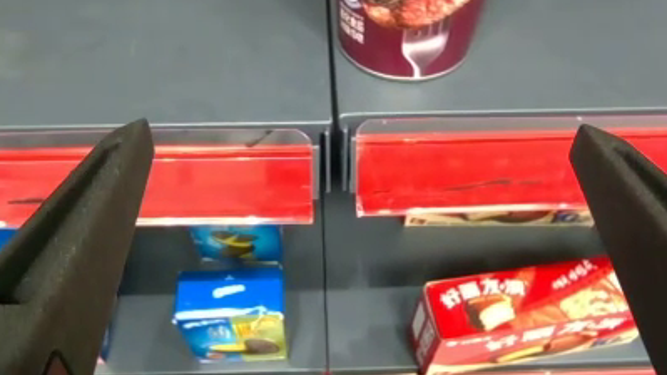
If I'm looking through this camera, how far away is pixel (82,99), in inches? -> About 9.9 in.
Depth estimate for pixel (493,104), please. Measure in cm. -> About 24.9 cm.
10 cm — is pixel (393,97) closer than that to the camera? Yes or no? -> No.
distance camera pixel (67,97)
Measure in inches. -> About 9.9 in.
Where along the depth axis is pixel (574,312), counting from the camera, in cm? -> About 51.4 cm.
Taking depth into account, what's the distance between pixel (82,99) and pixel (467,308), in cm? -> About 38.5 cm.
